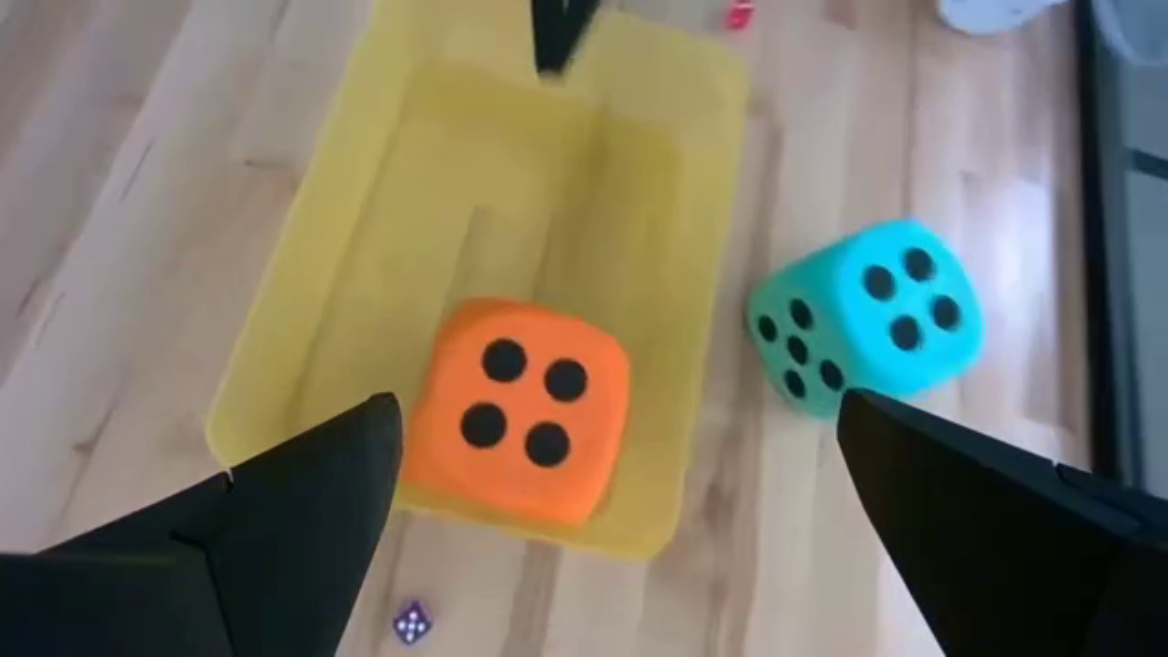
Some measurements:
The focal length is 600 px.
Any idea how wide the orange die at x=517, y=422 is, in centimetres?

7.8

Give the depth of the teal die at x=865, y=316 relative to the camera. [centimetres]

27.0

Between the tiny purple die at x=411, y=621 and the orange die at x=517, y=422, which is further from where the shot was taken?

tiny purple die

